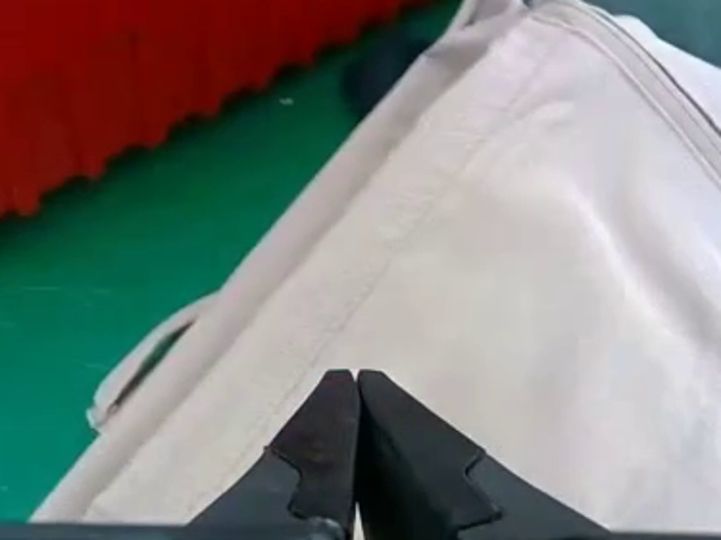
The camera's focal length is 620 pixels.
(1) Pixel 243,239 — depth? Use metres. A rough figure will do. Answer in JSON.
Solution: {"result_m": 0.27}
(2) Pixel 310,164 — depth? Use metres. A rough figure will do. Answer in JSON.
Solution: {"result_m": 0.30}
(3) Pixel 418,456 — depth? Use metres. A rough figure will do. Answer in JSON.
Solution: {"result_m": 0.07}
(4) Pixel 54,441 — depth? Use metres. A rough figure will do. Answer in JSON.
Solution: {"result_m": 0.20}
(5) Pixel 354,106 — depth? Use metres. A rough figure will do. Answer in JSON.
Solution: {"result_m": 0.33}
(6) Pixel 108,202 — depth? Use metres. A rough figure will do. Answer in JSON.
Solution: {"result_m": 0.27}
